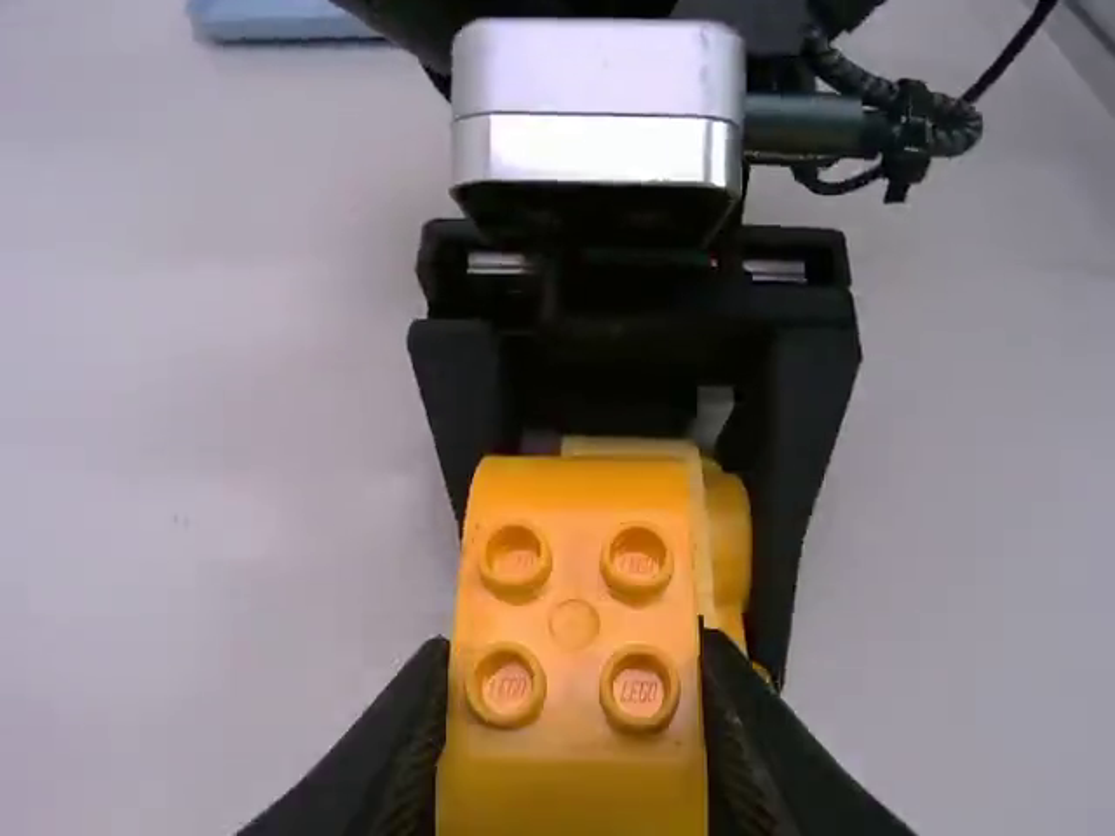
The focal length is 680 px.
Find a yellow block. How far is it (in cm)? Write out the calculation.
Position in the image: (575, 735)
Endpoints: (453, 644), (697, 647)
Apparent size = √((697 − 453)² + (647 − 644)²) = 244 px
Physical size ≈ 3.1 cm
Distance from the camera = focal length × physical size ÷ apparent size = 680 × 3.1 ÷ 244 = 8.6 cm
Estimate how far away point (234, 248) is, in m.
0.279
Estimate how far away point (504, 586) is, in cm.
8.9
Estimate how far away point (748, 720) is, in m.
0.068
